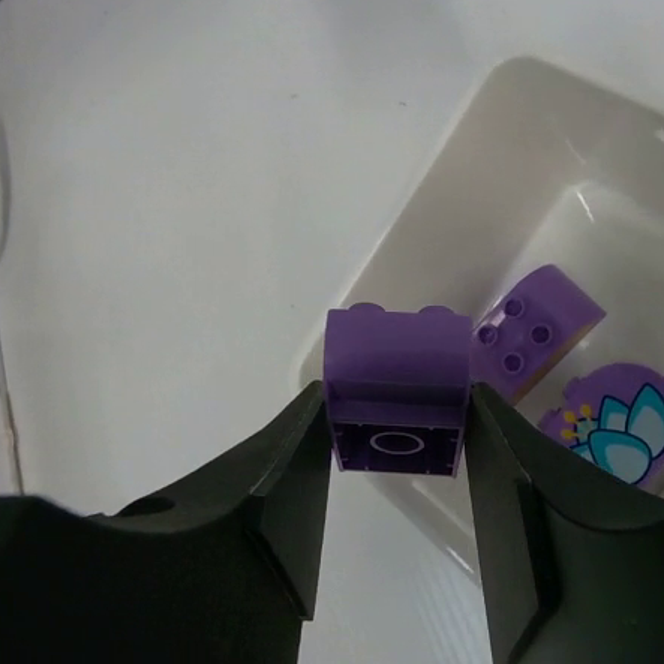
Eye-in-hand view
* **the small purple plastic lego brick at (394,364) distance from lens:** 12.2 cm.
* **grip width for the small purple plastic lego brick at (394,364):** 3.0 cm.
